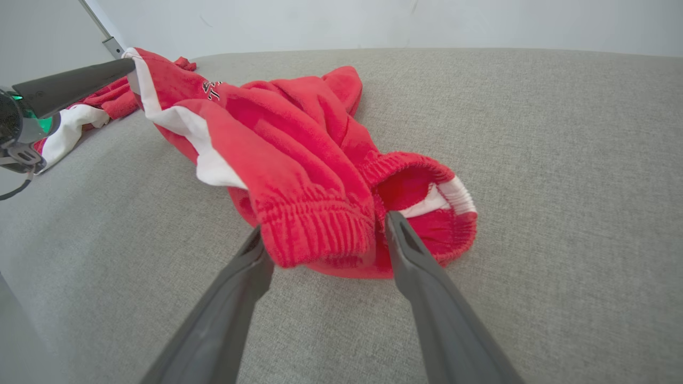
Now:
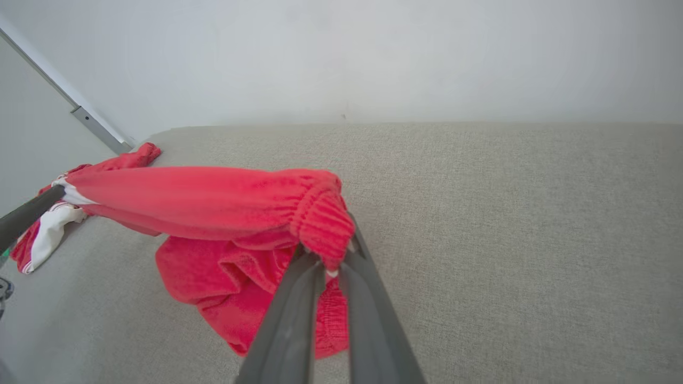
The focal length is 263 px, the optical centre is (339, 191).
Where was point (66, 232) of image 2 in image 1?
[83, 135]
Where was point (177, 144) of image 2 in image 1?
[219, 62]
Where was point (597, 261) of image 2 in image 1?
out of view
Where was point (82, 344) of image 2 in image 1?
[84, 243]
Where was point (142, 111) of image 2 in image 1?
[176, 46]
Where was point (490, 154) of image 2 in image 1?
[625, 69]
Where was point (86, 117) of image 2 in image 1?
[117, 49]
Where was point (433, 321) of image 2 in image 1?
[597, 233]
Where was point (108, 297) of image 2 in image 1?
[122, 194]
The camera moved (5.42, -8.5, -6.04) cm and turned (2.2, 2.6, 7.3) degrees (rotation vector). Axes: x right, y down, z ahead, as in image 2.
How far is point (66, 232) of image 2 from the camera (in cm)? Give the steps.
Same point in image 1: (83, 135)
Lens distortion: too large to triangulate
Estimated depth ≈ 41.1 cm
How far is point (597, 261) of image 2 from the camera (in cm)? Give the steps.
Same point in image 1: out of view, so can't triangulate
Estimated depth ≈ 18.5 cm
